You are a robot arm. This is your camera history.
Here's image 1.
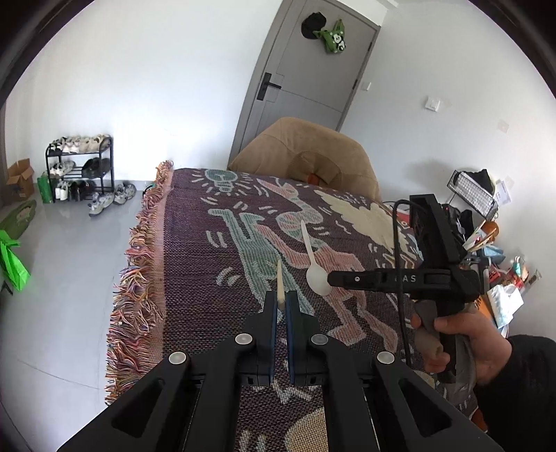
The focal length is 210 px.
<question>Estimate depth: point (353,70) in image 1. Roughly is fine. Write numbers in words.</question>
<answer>one hundred thirty-two centimetres</answer>
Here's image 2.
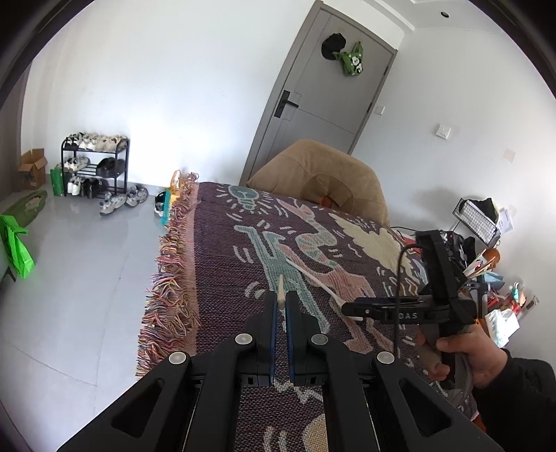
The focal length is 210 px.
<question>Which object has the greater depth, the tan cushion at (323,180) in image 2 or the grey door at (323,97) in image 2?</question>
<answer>the grey door</answer>
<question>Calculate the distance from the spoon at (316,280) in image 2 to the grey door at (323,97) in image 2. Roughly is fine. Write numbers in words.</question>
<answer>one hundred sixty-seven centimetres</answer>
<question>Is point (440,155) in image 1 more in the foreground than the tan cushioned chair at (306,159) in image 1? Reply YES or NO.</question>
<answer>NO</answer>
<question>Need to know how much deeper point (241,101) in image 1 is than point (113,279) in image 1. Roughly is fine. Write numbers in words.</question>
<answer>forty-seven centimetres</answer>
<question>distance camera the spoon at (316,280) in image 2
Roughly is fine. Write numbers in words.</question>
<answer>thirty-four centimetres</answer>
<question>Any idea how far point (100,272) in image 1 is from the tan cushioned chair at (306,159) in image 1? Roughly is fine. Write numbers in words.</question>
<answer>one hundred nineteen centimetres</answer>
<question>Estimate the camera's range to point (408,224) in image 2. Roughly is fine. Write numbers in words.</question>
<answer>one hundred eighteen centimetres</answer>
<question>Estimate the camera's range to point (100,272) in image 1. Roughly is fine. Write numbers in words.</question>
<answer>eighty-six centimetres</answer>
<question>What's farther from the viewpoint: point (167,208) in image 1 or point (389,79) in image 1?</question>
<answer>point (389,79) in image 1</answer>
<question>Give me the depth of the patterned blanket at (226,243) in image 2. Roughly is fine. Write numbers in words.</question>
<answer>thirty-four centimetres</answer>
